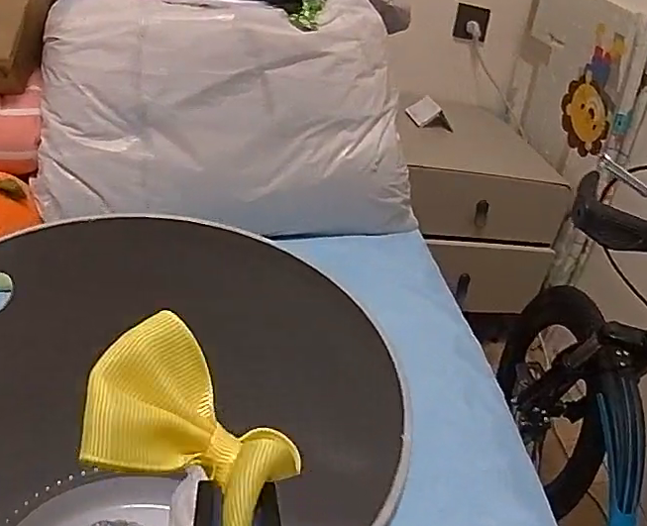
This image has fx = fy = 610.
hey which is further back, the surface at column 387, row 113 or the surface at column 253, row 11
Answer:
surface at column 387, row 113
Which is the closer of the two, the surface at column 337, row 353 or the surface at column 634, row 481?
Answer:
surface at column 337, row 353
camera to the surface at column 358, row 265 distance pls
In metres, please. Digits only.
Answer:
0.799
camera to the surface at column 313, row 16 distance pls
In metres, please. Digits only.
Answer:
0.730
Tell me if the surface at column 608, row 466 is beyond 0.4 m from the camera. Reply YES or NO.
Answer:
YES
What's the spatial distance between the surface at column 313, row 16 and the surface at column 387, row 113 (metres)? Digits only.
Answer:
0.164
